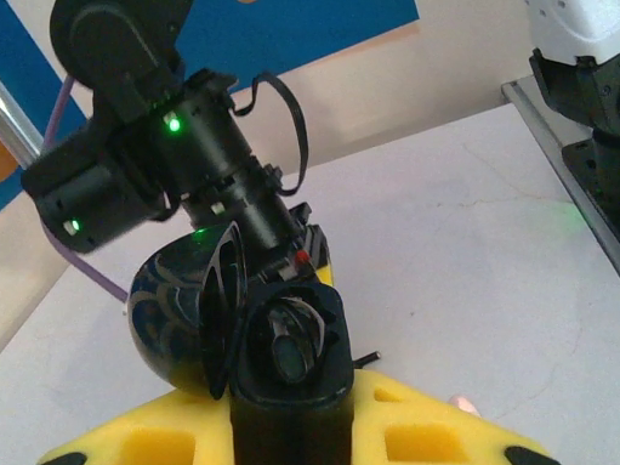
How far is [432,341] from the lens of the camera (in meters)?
0.362

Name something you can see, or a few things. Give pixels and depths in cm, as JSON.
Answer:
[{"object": "black charging case", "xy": [288, 406], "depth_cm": 6.8}]

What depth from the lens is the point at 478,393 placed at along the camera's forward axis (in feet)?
1.035

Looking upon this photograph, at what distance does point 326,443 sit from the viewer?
0.234 ft

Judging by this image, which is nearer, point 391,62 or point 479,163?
point 479,163

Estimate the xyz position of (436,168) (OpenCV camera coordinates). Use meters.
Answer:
(0.144, -0.074, 0.552)

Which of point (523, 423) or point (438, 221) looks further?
point (438, 221)

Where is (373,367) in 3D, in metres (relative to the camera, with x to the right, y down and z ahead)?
(0.047, 0.102, 0.365)

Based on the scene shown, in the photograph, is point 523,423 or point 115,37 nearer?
point 115,37

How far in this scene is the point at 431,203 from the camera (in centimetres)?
50.1

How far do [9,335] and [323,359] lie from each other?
29.63 inches

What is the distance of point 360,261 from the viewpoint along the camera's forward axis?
0.473 metres

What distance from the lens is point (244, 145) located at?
0.291 m

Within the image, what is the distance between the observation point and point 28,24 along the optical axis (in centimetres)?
67.5

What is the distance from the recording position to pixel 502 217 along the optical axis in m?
0.441

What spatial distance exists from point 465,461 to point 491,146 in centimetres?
52.9

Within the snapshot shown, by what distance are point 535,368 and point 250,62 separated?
541 mm

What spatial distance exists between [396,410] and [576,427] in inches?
10.21
